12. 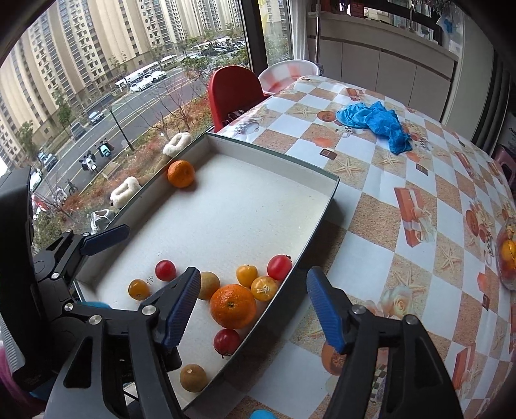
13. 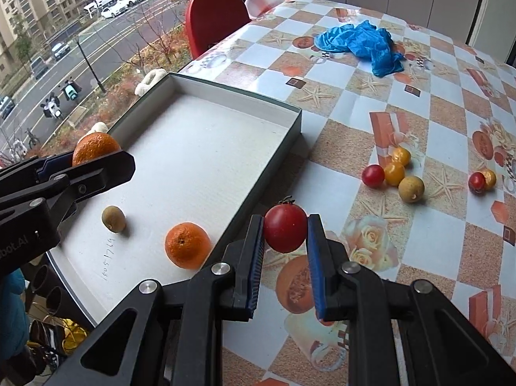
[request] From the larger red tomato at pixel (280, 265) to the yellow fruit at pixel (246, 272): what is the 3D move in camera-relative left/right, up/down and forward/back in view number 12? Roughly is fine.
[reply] Left by 3cm; down by 1cm; forward by 0cm
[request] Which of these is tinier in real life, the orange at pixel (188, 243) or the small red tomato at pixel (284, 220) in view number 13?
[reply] The small red tomato
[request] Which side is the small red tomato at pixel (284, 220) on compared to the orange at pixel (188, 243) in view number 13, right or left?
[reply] Right
